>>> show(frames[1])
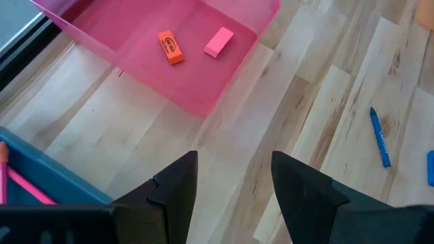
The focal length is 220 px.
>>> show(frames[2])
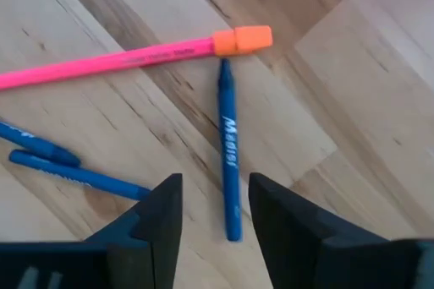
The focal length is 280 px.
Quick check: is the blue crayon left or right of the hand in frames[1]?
right
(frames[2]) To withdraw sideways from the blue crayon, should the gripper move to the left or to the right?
right
